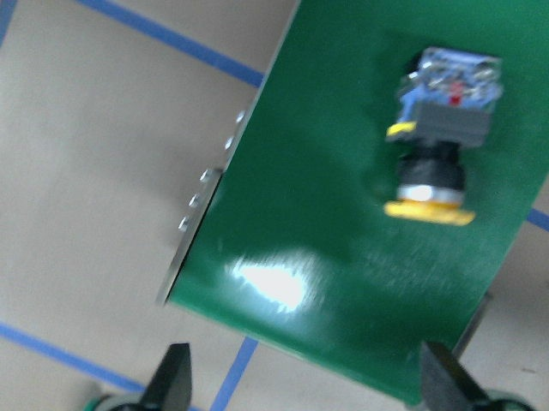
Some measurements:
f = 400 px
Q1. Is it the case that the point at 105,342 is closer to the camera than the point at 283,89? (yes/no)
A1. no

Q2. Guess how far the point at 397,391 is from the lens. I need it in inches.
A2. 8.4 inches

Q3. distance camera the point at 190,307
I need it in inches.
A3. 8.2 inches

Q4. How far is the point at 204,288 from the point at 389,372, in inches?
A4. 4.3 inches

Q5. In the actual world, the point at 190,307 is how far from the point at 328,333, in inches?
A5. 2.9 inches

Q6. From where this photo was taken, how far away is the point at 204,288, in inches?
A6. 8.1 inches

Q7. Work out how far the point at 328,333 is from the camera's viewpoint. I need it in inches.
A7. 8.3 inches

